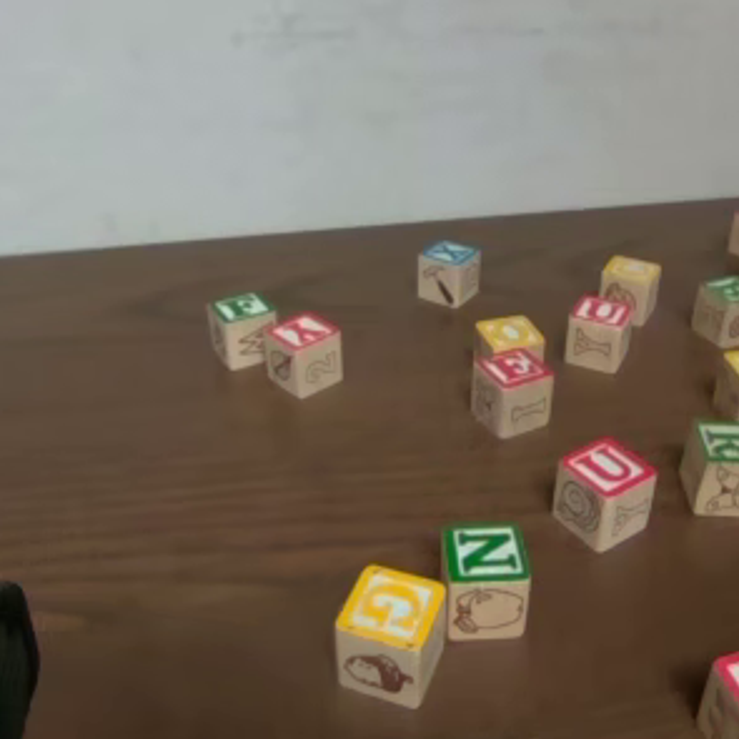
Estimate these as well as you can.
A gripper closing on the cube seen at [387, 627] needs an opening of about 3.6 cm.
